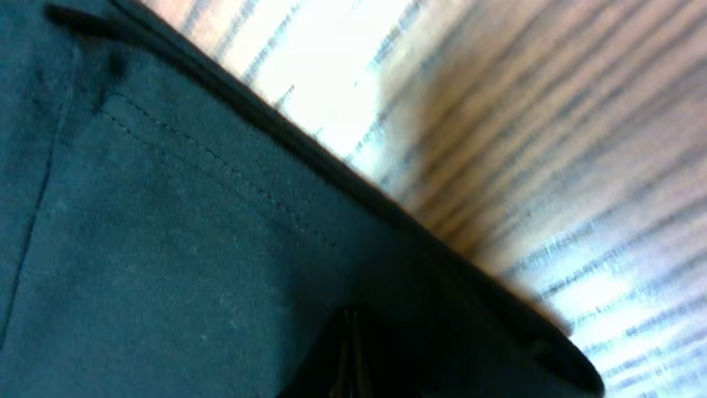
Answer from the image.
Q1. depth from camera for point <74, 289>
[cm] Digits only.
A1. 11.4

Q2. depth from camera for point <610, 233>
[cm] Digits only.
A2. 7.7

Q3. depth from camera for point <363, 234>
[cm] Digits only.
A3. 9.0

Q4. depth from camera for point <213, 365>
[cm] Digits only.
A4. 11.1

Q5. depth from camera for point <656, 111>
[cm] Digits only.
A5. 6.9

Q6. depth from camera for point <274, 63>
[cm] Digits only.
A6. 8.2

